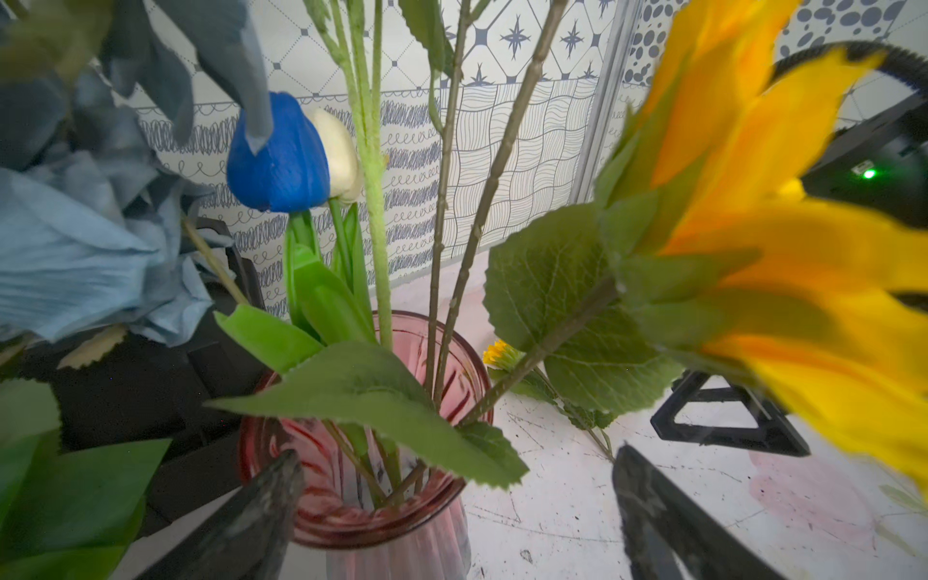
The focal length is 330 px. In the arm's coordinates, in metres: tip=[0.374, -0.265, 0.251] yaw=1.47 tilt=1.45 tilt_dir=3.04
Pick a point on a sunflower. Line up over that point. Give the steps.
Sunflower: pixel (736, 220)
Going straight down, the gripper lands at: (457, 504)
Offset right in the picture ~ 0.037 m
Offset up in the picture ~ -0.008 m (measured parallel to the ground, though from here the point appears above the landing spot)
Picture right, in the arm's axes = (cos(yaw), sin(yaw)) = (cos(1.47), sin(1.47)) = (0.101, 0.995)
Picture up, in the arm's axes = (-sin(yaw), cos(yaw)) = (-0.995, 0.101)
Move = offset right * picture right + offset up * picture up = 0.037 * (0.101, 0.995) + (-0.008) * (-0.995, 0.101) = (0.012, 0.036) m
Goal = tip + move = (0.374, -0.265) + (0.012, 0.036) = (0.386, -0.229) m
Length of the move = sqrt(0.012**2 + 0.036**2) = 0.038 m
Lined up before the move (within 0.02 m)? 0.038 >= 0.02, so no
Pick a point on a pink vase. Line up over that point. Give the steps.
Pink vase: pixel (423, 548)
Going straight down, the gripper lands at: (457, 504)
Offset right in the picture ~ -0.016 m
Offset up in the picture ~ 0.016 m (measured parallel to the ground, though from here the point appears below the landing spot)
Picture right, in the arm's axes = (cos(yaw), sin(yaw)) = (cos(1.47), sin(1.47)) = (0.101, 0.995)
Picture up, in the arm's axes = (-sin(yaw), cos(yaw)) = (-0.995, 0.101)
Move = offset right * picture right + offset up * picture up = -0.016 * (0.101, 0.995) + 0.016 * (-0.995, 0.101) = (-0.018, -0.014) m
Goal = tip + move = (0.374, -0.265) + (-0.018, -0.014) = (0.356, -0.279) m
Length of the move = sqrt((-0.018)**2 + (-0.014)**2) = 0.023 m
Lined up before the move (within 0.02 m)? 0.023 >= 0.02, so no
